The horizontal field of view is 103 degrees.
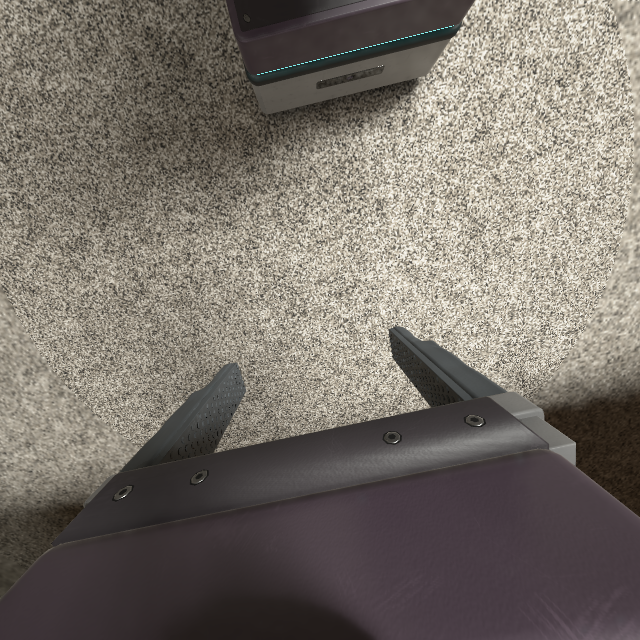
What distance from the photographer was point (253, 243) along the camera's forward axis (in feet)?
2.24

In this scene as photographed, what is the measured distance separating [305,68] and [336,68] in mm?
64

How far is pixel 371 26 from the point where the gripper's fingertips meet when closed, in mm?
551

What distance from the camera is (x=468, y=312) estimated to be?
29.57 inches

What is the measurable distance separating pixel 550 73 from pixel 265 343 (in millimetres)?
988

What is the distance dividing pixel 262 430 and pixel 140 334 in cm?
48.1

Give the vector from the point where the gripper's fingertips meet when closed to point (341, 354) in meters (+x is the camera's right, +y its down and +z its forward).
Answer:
(0.070, 0.077, 0.593)

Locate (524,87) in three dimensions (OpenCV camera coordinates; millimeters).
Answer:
(494, -562, 605)

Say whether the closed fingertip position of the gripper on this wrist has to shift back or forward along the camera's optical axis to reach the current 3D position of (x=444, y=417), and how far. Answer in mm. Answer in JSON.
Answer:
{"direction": "back", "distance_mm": 118}

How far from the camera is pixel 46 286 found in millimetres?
699

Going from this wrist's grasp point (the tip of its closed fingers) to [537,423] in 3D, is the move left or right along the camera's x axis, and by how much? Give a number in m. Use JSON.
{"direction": "right", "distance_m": 0.065}

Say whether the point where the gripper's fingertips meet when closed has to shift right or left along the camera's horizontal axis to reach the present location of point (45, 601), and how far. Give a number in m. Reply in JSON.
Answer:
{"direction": "left", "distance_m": 0.044}

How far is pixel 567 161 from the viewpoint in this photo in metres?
0.65

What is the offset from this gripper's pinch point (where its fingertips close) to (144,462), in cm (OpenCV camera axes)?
(-6.1, 2.3, -9.1)

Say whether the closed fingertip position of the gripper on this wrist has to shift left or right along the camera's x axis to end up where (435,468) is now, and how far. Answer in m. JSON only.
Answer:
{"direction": "right", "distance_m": 0.028}

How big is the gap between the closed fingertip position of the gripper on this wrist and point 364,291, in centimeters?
57.0

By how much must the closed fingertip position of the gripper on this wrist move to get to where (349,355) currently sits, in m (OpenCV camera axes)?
(0.095, 0.081, 0.594)

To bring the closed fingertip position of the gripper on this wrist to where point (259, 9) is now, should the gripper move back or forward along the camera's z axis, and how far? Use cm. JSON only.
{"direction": "forward", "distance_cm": 18.4}

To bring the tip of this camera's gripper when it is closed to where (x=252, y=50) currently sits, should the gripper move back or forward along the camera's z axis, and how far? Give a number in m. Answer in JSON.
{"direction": "forward", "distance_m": 0.213}

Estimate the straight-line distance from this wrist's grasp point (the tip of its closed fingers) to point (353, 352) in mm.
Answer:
606
